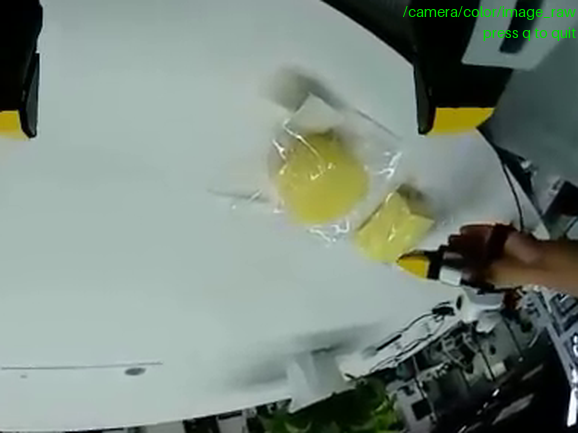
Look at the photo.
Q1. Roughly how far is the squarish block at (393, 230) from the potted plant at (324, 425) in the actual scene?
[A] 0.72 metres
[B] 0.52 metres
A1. B

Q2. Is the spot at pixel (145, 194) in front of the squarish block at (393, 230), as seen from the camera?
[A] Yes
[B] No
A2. A

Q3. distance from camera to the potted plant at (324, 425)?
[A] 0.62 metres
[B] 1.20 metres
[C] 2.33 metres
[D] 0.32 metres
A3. A

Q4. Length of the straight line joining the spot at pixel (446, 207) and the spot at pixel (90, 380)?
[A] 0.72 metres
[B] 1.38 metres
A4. A

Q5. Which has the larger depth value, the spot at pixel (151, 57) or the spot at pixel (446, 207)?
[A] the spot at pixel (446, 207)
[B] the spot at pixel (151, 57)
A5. A

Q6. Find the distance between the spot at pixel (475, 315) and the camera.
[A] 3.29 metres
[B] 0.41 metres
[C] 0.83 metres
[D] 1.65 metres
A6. B

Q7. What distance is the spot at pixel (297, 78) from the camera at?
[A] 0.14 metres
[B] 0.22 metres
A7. B

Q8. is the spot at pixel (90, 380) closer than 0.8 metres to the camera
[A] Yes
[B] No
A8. A

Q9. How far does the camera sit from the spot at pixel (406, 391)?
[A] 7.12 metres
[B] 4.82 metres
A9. B

